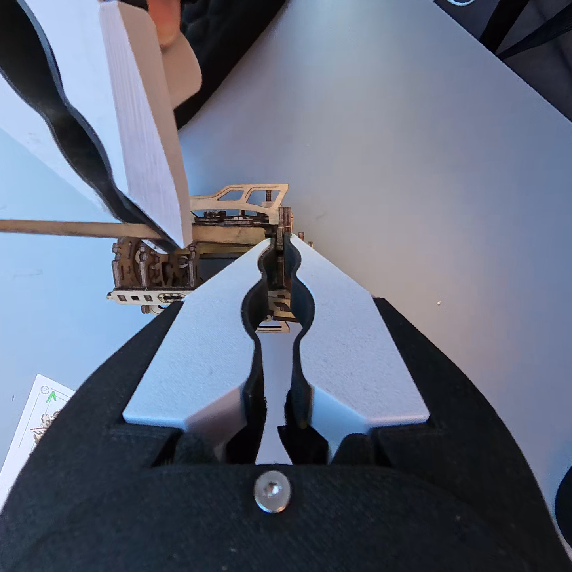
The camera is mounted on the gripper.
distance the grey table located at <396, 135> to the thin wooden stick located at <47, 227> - 8 in.
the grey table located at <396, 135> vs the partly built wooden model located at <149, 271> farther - The grey table.
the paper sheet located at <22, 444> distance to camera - 10 in.
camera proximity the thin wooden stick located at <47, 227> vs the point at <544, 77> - The thin wooden stick located at <47, 227>.
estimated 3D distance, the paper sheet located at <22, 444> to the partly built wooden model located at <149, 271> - 8 in.
